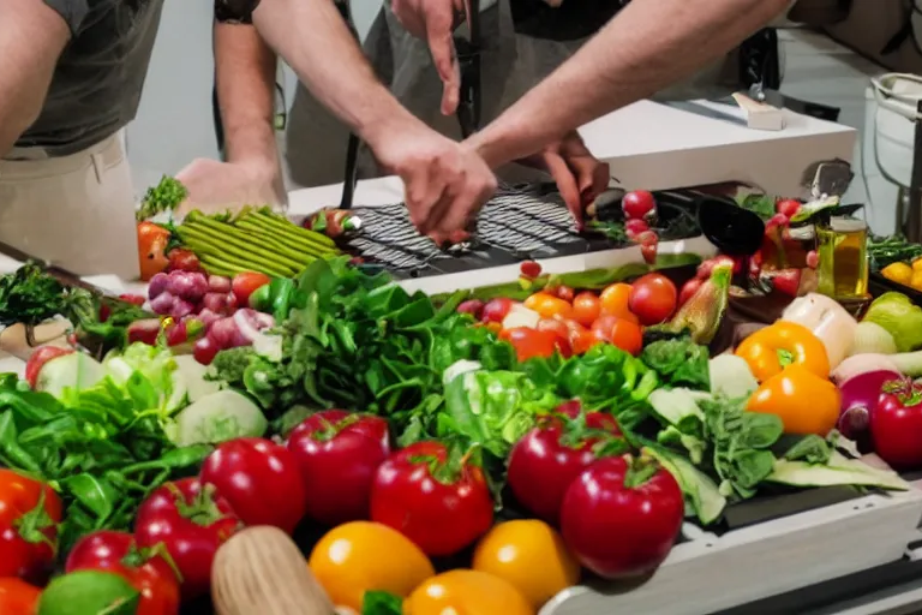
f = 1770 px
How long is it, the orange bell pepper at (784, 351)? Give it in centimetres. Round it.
8 centimetres

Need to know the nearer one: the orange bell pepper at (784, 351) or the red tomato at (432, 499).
The red tomato

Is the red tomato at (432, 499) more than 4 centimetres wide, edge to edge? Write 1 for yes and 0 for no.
1

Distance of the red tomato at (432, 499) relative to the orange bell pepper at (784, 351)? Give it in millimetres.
462 millimetres

